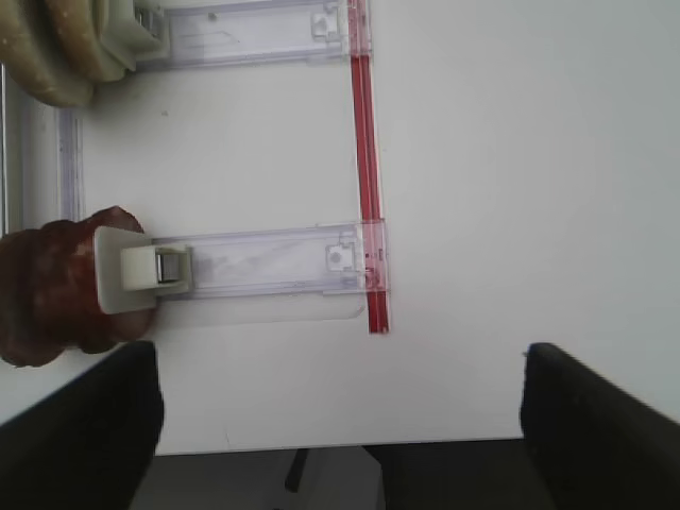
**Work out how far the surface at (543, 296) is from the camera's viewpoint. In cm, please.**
The camera sees the surface at (543, 296) at a depth of 27.0 cm.

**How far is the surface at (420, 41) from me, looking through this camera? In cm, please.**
Along the camera's viewing axis, the surface at (420, 41) is 28.2 cm out.

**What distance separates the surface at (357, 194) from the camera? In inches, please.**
From the lens, the surface at (357, 194) is about 11.0 in away.

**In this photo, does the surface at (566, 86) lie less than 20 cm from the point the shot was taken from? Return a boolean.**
False

